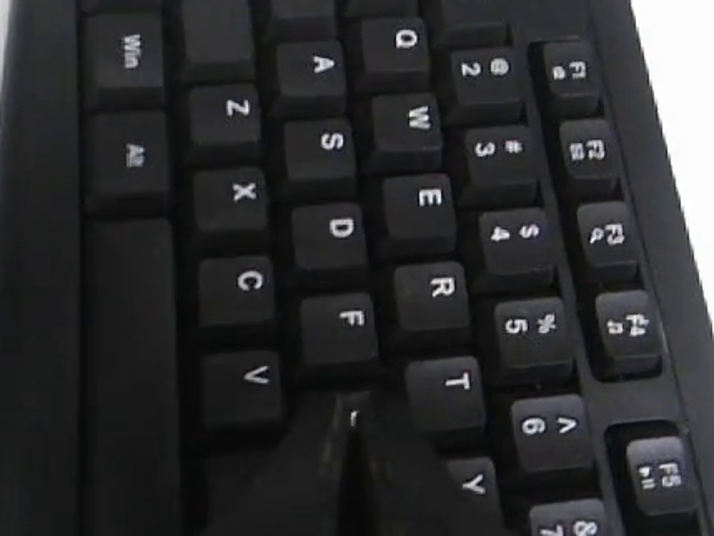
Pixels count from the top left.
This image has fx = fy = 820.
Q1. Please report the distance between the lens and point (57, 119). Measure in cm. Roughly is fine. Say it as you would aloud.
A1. seventeen centimetres

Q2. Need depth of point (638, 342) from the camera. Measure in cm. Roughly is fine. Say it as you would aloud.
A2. sixteen centimetres

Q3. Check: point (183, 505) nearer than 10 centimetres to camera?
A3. no

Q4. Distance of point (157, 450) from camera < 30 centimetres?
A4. yes

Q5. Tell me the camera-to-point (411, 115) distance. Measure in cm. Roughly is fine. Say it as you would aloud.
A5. seventeen centimetres

